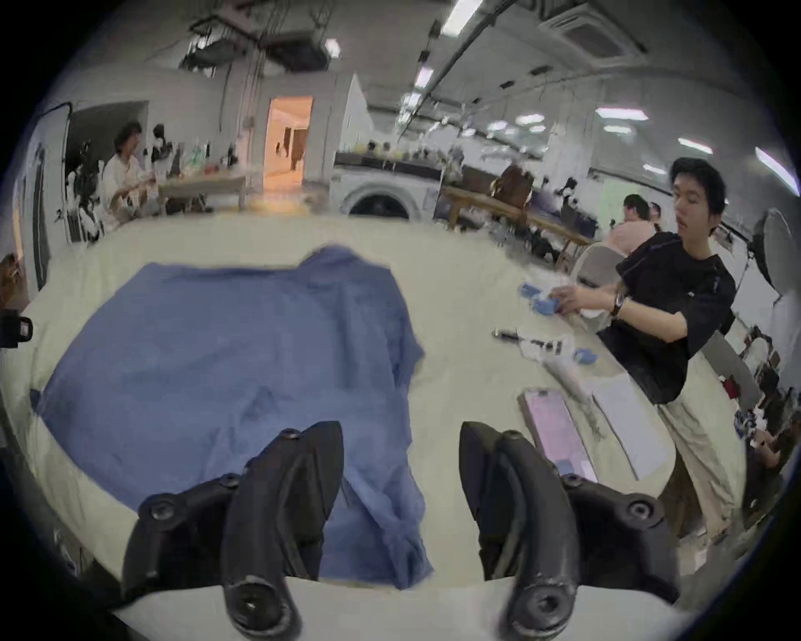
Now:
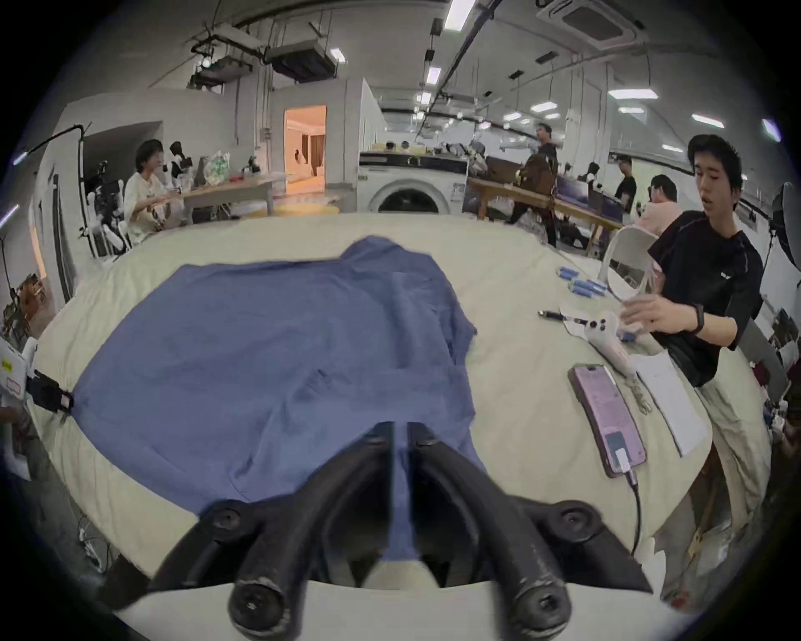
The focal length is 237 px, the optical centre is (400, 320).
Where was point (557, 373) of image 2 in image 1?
[506, 398]
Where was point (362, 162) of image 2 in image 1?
[337, 162]
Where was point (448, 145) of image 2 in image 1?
[426, 151]
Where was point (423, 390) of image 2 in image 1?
[363, 414]
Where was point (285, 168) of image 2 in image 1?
[264, 161]
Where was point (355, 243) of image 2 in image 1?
[315, 252]
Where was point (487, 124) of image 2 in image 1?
[471, 131]
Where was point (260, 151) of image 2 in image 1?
[241, 141]
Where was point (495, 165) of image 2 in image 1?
[471, 175]
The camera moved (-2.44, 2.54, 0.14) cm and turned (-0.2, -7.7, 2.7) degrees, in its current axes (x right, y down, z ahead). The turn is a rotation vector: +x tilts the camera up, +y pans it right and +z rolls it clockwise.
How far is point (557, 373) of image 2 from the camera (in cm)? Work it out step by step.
Match in image 1: (506, 398)
Lens distortion: too large to triangulate
Depth ≈ 26.9 cm
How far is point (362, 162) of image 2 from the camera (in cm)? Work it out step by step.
Match in image 1: (337, 162)
Lens distortion: too large to triangulate
Depth ≈ 105.4 cm
